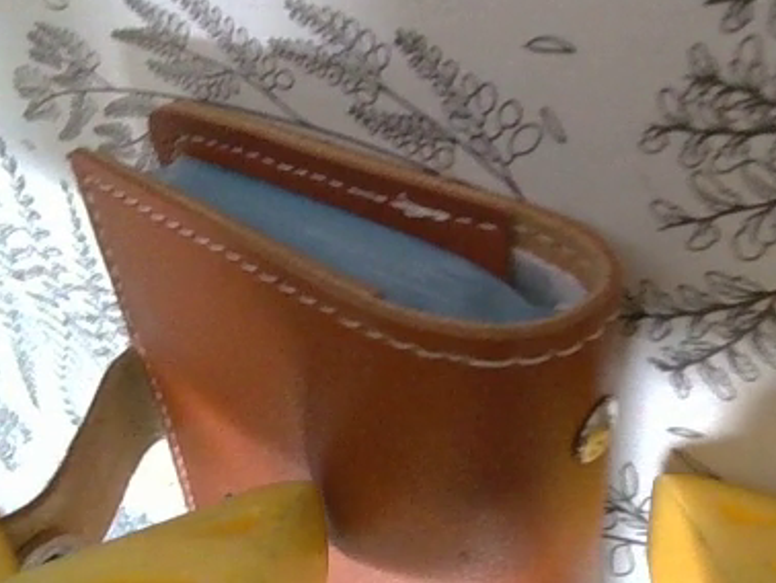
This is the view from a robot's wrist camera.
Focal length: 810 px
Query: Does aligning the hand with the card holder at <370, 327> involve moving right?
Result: nope
